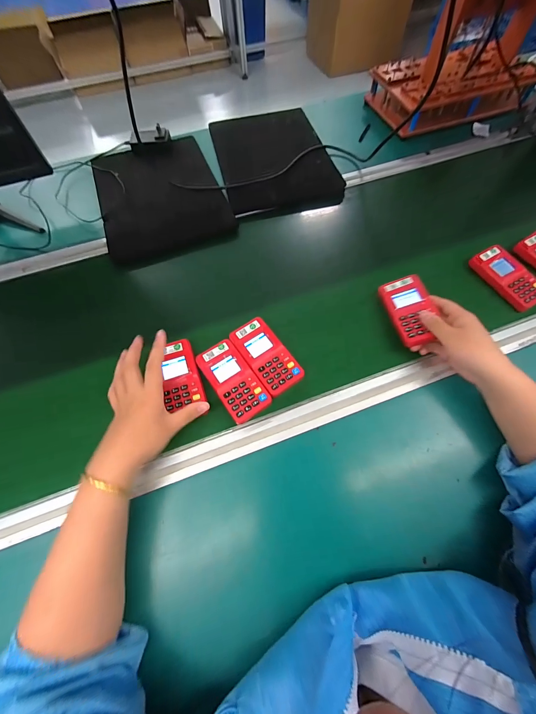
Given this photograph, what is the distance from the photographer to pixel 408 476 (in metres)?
0.383

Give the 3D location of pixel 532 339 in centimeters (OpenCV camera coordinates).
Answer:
(41.9, -2.7, 45.3)

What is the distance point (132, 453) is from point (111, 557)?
0.346 ft

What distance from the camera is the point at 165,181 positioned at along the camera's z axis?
1.974ft

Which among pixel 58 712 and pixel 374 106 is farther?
pixel 374 106

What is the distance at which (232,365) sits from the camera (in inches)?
16.83

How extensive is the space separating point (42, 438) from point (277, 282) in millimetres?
630

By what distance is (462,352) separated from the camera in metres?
0.389

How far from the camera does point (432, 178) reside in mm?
777

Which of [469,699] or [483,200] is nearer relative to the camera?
[469,699]

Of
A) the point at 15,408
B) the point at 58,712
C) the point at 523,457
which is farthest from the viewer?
the point at 15,408

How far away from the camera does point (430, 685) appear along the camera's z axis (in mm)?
184

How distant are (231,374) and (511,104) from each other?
3.174ft

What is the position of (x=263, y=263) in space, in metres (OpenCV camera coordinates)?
(-0.011, -0.256, 0.783)

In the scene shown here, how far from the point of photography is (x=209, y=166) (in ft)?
2.108

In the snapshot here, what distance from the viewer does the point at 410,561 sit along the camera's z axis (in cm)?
33.8

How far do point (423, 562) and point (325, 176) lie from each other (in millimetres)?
674

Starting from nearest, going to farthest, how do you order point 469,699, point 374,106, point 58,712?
point 469,699, point 58,712, point 374,106

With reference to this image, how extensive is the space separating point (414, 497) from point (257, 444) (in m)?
0.216

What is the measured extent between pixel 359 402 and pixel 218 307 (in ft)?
1.723

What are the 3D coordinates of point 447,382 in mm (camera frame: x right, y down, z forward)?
(263, 37, 420)

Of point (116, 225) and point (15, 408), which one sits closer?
point (15, 408)

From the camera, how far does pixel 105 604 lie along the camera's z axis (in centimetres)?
28.6
